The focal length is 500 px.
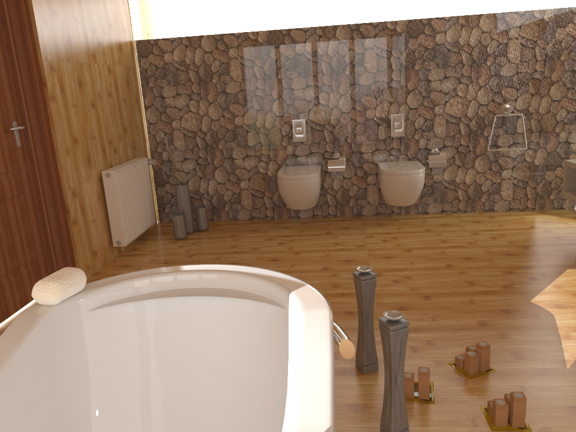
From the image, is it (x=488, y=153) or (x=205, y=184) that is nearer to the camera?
(x=488, y=153)

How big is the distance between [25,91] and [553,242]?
12.4 ft

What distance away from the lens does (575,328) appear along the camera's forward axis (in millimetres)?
2464

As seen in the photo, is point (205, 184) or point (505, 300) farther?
point (205, 184)

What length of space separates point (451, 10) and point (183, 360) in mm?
3750

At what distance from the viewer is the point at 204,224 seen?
4530 millimetres

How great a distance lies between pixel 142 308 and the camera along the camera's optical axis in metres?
1.59

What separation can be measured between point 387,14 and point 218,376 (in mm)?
3576

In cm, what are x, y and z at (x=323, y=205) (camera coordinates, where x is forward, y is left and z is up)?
(471, -33, 10)

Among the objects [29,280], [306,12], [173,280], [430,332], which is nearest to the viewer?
[173,280]

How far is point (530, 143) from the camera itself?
4370 mm

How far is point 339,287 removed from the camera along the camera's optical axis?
3129 millimetres

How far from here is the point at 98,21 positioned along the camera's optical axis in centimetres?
386

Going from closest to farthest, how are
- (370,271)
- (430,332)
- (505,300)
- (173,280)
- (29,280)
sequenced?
(173,280) → (370,271) → (430,332) → (505,300) → (29,280)

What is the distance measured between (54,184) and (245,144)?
6.03 feet

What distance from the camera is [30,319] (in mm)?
1347

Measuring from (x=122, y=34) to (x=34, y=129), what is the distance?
1.52m

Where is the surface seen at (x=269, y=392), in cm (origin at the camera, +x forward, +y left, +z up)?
(152, 6, -54)

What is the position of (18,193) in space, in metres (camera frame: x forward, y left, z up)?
(3.08, 1.66, 0.14)

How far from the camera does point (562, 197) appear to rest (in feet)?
14.6

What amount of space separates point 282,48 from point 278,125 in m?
0.67

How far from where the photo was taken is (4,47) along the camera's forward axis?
9.82 feet

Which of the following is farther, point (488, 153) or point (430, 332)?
point (488, 153)
